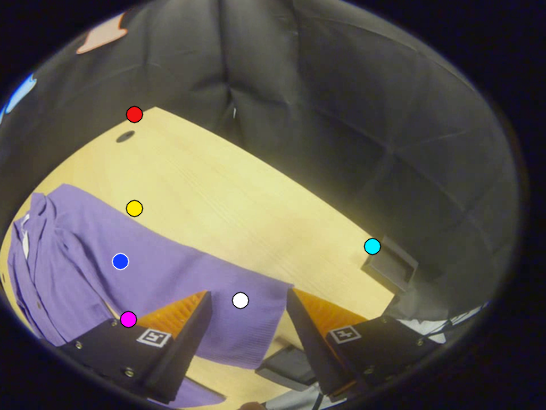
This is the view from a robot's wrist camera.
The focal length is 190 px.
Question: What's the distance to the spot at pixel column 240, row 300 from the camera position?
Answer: The spot at pixel column 240, row 300 sits 156 mm from the camera.

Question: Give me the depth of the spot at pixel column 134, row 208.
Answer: Judging by eye, the spot at pixel column 134, row 208 is 208 mm from the camera.

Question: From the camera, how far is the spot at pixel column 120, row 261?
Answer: Measured from the camera, the spot at pixel column 120, row 261 is 156 mm away.

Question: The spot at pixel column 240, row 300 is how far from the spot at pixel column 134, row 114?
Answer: From the spot at pixel column 134, row 114 to the spot at pixel column 240, row 300 it is 645 mm.

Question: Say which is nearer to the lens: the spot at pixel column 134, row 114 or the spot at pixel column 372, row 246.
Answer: Depth-wise, of the spot at pixel column 134, row 114 and the spot at pixel column 372, row 246, the nearer is the spot at pixel column 372, row 246.

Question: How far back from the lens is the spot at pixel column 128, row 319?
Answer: The spot at pixel column 128, row 319 lies at roughly 113 mm from the camera.

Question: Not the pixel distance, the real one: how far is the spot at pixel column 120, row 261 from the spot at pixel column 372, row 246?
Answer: The segment joining the spot at pixel column 120, row 261 and the spot at pixel column 372, row 246 has a length of 319 mm.

